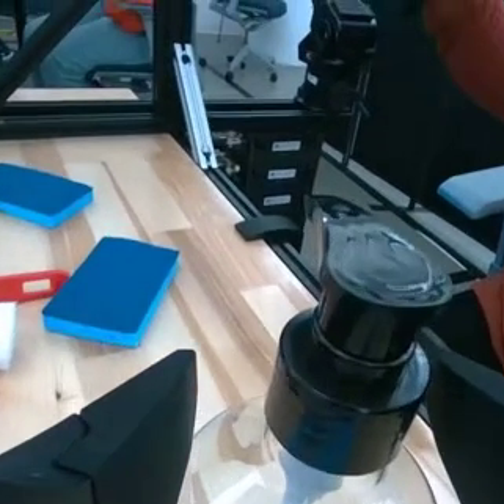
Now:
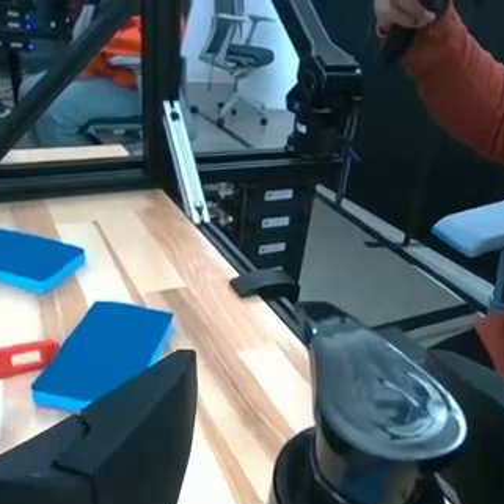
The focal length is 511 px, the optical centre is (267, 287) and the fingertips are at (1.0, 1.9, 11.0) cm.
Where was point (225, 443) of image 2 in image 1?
[225, 371]
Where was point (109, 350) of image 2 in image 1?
[117, 284]
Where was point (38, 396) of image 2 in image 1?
[49, 321]
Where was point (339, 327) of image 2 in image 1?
[350, 219]
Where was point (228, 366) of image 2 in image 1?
[231, 303]
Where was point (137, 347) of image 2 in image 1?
[143, 282]
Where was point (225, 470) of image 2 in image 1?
[224, 395]
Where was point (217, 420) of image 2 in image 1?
[218, 351]
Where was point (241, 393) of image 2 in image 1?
[242, 328]
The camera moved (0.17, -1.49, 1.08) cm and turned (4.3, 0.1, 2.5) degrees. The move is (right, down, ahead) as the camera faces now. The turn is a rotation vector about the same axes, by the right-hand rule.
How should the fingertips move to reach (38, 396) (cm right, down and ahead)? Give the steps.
Match in image 1: (49, 321)
Lens distortion: small
With the camera's turn undone = (49, 321) rotated by (-4.3, -0.1, -2.5) degrees = (49, 369)
Shift in y = 369 − 396 = -27 px
Pixels from centre = 369 − 287 = 82 px
Depth = (focal length × move down − pixels from centre × move ahead) ÷ shift = (511 × (-1.49) − 82 × 1.08) ÷ (-27) = (-761.39 − 88.56) ÷ (-27) = -849.95 ÷ (-27) = 31.5 cm
Right of the camera = (x − centre x) × depth ÷ focal length = (38 − 267) × 31.5 ÷ 511 = -14.1 cm
Down from the camera = (y − centre y) × depth ÷ focal length = (396 − 287) × 31.5 ÷ 511 = 6.7 cm
From the fingertips = (right, down, depth) − fingertips = (-14.1, 6.7, 31.5) − (1.0, 1.9, 11.0) = (-15.1, 4.8, 20.5) cm
Between the fingers? no
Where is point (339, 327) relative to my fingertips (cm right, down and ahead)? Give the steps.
Match in image 1: (350, 219)
Lens distortion: small
With the camera's turn undone = (350, 219) rotated by (-4.3, -0.1, -2.5) degrees = (346, 254)
Shift in y = 254 − 327 = -73 px
Pixels from centre = 254 − 287 = -33 px
Depth = (focal length × move down − pixels from centre × move ahead) ÷ shift = (511 × (-1.49) − (-33) × 1.08) ÷ (-73) = (-761.39 − (-35.64)) ÷ (-73) = -725.75 ÷ (-73) = 9.9 cm
Right of the camera = (x − centre x) × depth ÷ focal length = (339 − 267) × 9.9 ÷ 511 = 1.4 cm
Down from the camera = (y − centre y) × depth ÷ focal length = (327 − 287) × 9.9 ÷ 511 = 0.8 cm
From the fingertips = (right, down, depth) − fingertips = (1.4, 0.8, 9.9) − (1.0, 1.9, 11.0) = (0.4, -1.1, -1.1) cm
Between the fingers? maybe
